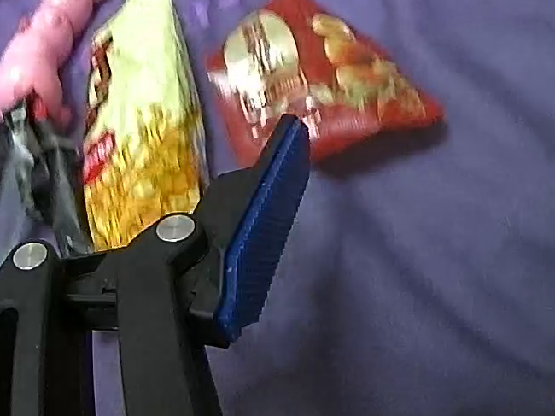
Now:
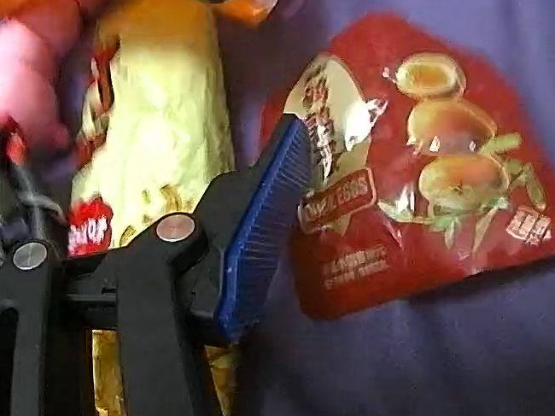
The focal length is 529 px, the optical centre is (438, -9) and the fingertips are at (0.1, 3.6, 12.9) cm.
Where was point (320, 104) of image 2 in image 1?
[257, 33]
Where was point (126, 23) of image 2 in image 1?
[115, 25]
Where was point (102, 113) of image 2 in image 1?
[103, 85]
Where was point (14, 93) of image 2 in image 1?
[33, 75]
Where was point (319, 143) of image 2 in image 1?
[259, 57]
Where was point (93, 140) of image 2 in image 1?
[96, 106]
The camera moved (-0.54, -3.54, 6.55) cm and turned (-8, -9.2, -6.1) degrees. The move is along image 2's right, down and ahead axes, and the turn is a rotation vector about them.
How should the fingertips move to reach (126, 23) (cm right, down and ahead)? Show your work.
Match in image 1: (115, 25)
Lens distortion: large, but it has little effect on this depth
With the camera's turn undone = (115, 25) rotated by (8, 9.2, 6.1) degrees = (223, -76)
Shift in y = -76 - 23 = -99 px
Pixels from centre = -76 - (-9) = -67 px
Depth = (focal length * move down - pixels from centre * move ahead) / shift = (529 * (-3.54) - (-67) * 6.55) / (-99) = (-1872.66 - (-438.85)) / (-99) = -1433.81 / (-99) = 14.5 cm
Right of the camera ~ -9.8 cm
Down from the camera ~ 1.0 cm
Offset = (right, down, depth) - fingertips = (-9.8, 1.0, 14.5) - (0.1, 3.6, 12.9) = (-9.9, -2.6, 1.6) cm
Would the fingertips close on that exact spot? no
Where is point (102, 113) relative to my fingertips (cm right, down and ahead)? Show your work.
Match in image 1: (103, 85)
Lens distortion: large, but it has little effect on this depth
With the camera's turn undone = (103, 85) rotated by (8, 9.2, 6.1) degrees = (211, -23)
Shift in y = -23 - 113 = -136 px
Pixels from centre = -23 - (-9) = -14 px
Depth = (focal length * move down - pixels from centre * move ahead) / shift = (529 * (-3.54) - (-14) * 6.55) / (-136) = (-1872.66 - (-91.7)) / (-136) = -1780.96 / (-136) = 13.1 cm
Right of the camera ~ -10.0 cm
Down from the camera ~ 3.6 cm
Offset = (right, down, depth) - fingertips = (-10.0, 3.6, 13.1) - (0.1, 3.6, 12.9) = (-10.1, 0.0, 0.2) cm
Would the fingertips close on that exact spot? no
